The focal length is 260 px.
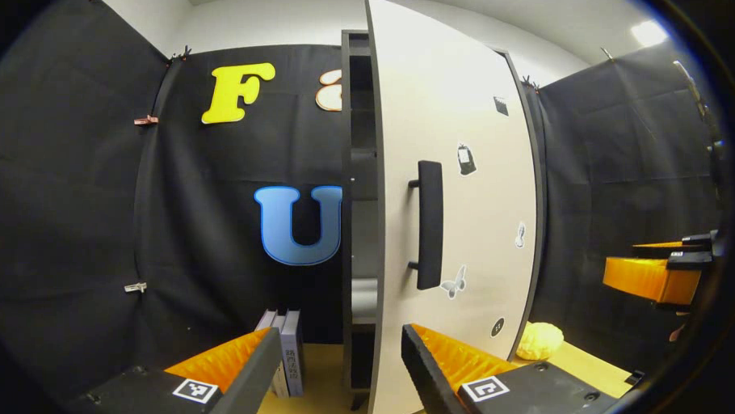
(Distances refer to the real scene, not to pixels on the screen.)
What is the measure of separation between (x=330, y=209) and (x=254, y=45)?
3.001ft

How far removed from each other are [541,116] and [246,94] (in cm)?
147.9

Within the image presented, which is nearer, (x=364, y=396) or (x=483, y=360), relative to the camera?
(x=483, y=360)

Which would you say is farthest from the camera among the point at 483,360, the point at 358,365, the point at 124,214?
the point at 124,214

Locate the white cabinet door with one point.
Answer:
(450, 212)

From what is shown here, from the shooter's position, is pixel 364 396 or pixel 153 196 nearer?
pixel 364 396

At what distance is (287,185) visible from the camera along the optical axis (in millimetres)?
844

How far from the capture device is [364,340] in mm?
425

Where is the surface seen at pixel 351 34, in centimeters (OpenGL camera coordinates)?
(-2.1, 41.4, -43.3)

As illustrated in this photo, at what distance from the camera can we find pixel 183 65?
774 millimetres

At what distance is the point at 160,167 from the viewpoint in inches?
28.84

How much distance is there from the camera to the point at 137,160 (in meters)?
0.668

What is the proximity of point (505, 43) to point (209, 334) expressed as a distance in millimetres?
2193

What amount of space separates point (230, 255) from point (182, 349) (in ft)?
1.921

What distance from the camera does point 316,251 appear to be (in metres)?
0.842

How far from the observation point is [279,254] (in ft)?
2.707

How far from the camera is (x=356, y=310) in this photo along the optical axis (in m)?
0.422

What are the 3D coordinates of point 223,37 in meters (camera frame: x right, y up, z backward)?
(-0.657, 0.931, -0.834)
